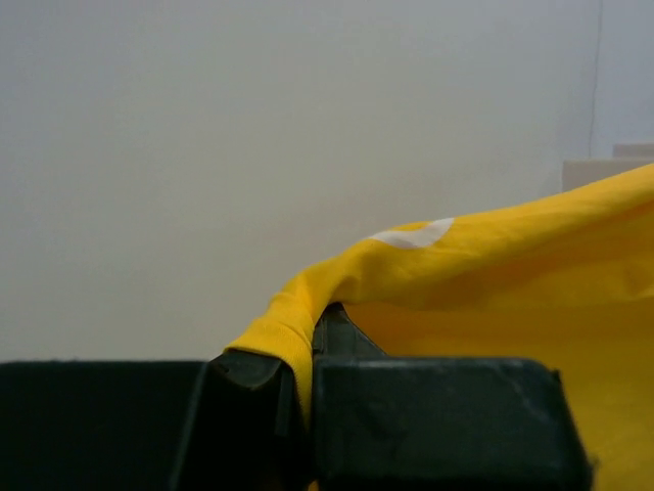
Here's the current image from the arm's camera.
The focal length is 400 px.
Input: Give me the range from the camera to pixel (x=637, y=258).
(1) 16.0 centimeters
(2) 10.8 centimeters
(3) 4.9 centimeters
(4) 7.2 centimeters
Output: 1
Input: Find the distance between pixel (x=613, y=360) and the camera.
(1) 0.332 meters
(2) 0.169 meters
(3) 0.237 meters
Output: 2
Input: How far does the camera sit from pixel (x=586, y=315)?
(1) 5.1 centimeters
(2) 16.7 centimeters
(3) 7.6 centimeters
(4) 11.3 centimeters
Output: 2
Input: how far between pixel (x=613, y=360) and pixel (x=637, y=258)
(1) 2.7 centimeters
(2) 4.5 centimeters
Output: 2
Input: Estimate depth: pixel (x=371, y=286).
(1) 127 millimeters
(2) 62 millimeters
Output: 1
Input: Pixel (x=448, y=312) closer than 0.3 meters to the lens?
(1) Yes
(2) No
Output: 1
